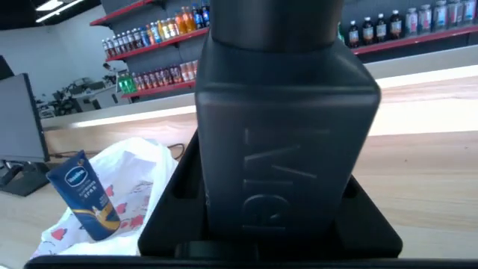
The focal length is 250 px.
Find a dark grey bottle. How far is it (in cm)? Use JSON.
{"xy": [287, 90], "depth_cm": 4.8}
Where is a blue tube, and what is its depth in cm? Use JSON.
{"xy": [73, 179], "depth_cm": 43.6}
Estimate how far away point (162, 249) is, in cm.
6.5
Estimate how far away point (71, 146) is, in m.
1.050
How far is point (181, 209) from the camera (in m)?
0.075
